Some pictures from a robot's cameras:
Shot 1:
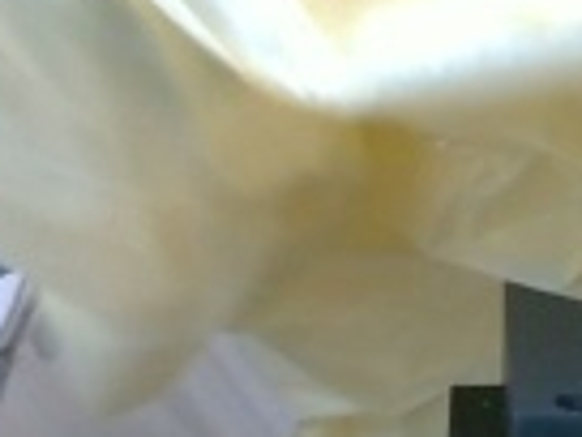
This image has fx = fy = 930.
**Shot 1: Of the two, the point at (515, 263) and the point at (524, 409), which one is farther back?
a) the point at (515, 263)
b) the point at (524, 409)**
a) the point at (515, 263)

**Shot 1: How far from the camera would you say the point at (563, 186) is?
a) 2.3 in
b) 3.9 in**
b) 3.9 in

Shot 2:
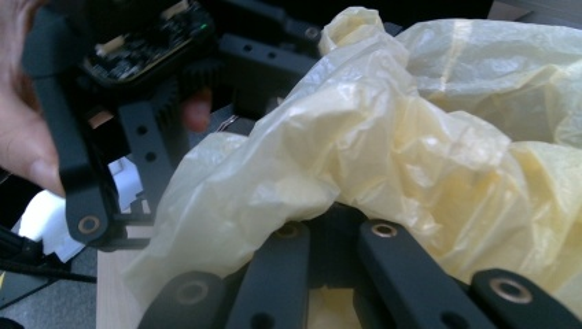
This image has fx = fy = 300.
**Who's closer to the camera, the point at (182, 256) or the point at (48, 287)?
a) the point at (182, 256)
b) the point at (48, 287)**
a) the point at (182, 256)

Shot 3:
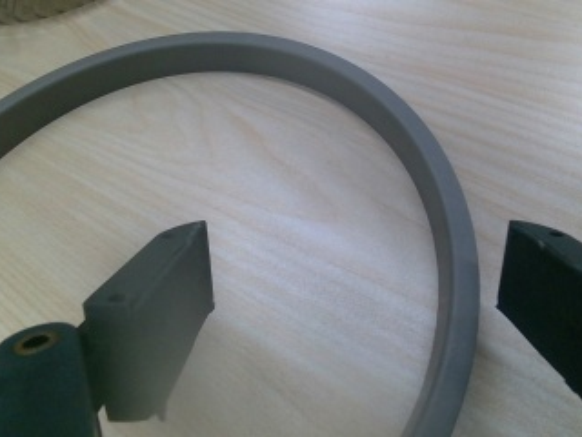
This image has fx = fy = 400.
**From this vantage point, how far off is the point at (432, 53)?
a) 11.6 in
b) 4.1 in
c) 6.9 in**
c) 6.9 in

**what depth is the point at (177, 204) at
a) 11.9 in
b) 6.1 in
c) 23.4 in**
b) 6.1 in

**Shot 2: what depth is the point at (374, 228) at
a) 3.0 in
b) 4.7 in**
a) 3.0 in

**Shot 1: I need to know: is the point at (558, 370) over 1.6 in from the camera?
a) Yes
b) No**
a) Yes

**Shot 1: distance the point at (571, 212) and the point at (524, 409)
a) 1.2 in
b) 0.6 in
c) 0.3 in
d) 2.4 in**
a) 1.2 in

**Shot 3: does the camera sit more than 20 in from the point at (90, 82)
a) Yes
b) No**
b) No

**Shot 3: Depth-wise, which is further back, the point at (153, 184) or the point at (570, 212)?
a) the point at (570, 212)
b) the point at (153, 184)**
b) the point at (153, 184)

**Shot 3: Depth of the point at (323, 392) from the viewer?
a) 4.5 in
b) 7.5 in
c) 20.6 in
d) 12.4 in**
a) 4.5 in

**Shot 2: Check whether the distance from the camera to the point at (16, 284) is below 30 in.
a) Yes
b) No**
b) No

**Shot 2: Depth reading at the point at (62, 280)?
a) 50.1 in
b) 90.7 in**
a) 50.1 in

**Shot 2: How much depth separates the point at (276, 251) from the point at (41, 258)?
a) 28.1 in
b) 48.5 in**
b) 48.5 in

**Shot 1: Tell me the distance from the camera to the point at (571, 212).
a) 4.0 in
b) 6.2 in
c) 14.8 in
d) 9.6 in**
a) 4.0 in

